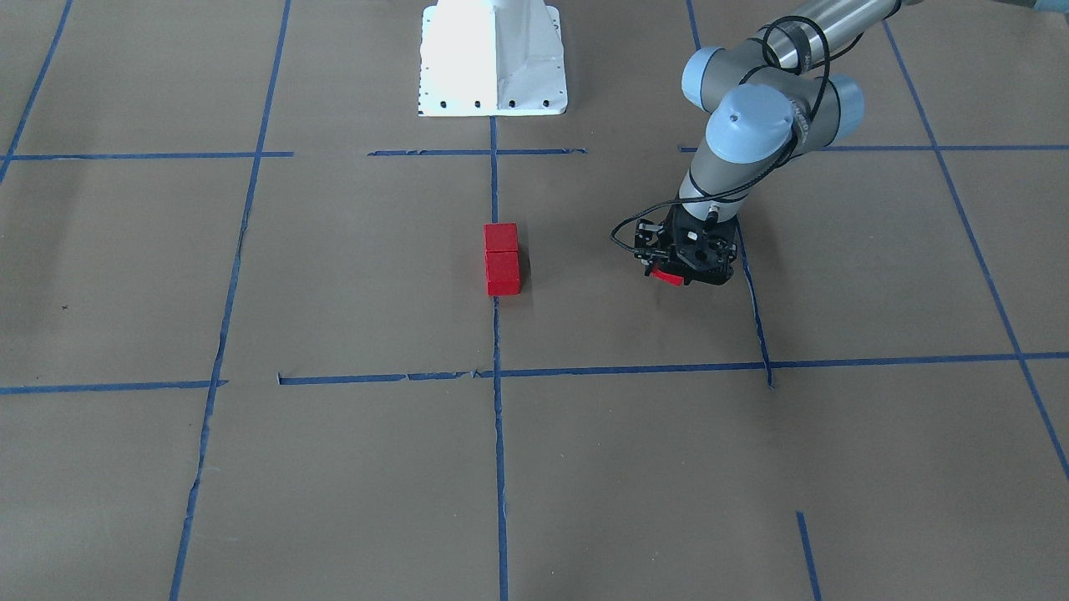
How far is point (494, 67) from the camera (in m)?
0.98
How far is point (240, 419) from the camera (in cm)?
79.0
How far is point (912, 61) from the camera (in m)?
1.13
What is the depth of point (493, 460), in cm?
78.4
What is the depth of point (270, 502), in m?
0.75
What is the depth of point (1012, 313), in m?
0.92
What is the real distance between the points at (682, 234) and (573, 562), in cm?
43.7
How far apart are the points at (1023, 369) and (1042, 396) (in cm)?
4.5
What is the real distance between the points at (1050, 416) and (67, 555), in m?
1.35
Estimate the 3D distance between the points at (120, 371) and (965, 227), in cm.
133.8
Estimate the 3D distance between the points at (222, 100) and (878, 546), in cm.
123.7
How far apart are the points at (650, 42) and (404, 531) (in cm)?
96.9
